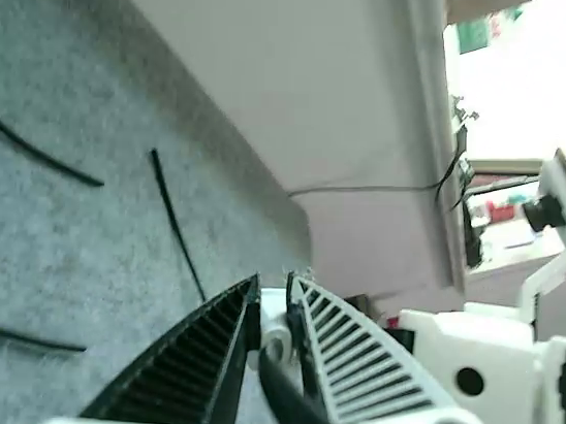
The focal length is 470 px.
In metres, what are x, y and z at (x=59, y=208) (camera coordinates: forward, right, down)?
(0.259, -0.122, -0.002)

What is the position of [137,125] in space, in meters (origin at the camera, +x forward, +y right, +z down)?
(0.369, -0.113, -0.067)

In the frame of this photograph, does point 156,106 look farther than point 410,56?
No

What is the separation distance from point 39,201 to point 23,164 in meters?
0.021

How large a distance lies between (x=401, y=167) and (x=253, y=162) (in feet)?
0.756

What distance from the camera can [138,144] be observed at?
36.0cm

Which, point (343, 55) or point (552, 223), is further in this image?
point (343, 55)

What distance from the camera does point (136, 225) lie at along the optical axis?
1.056ft

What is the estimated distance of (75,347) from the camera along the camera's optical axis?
0.232 meters

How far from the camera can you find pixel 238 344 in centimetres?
10.6

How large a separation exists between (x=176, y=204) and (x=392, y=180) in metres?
0.434

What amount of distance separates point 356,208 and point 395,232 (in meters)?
0.134

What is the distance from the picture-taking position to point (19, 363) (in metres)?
0.205

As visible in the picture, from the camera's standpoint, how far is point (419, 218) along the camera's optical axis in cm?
84.5

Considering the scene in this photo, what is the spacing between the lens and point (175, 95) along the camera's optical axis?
45.4cm

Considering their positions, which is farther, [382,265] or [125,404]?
[382,265]

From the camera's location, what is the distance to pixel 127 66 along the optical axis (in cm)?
38.5
